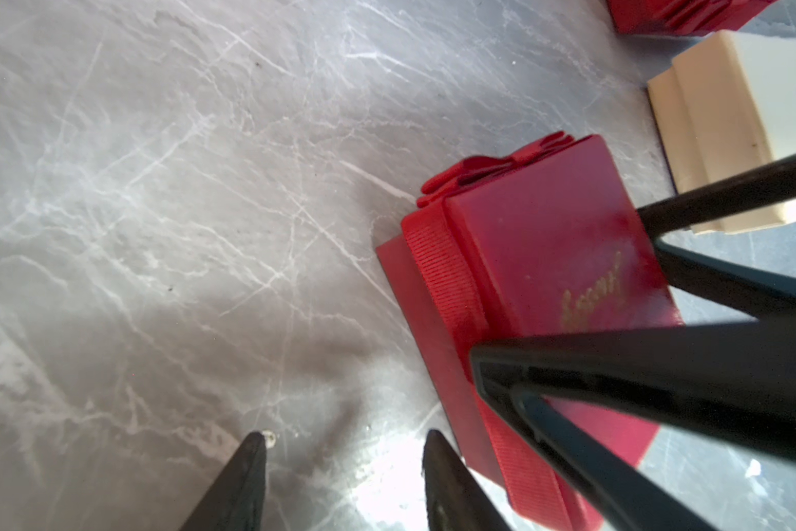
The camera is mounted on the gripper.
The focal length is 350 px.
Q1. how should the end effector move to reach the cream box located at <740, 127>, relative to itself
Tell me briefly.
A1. It needs 182 millimeters to the right, 64 millimeters up and 105 millimeters forward.

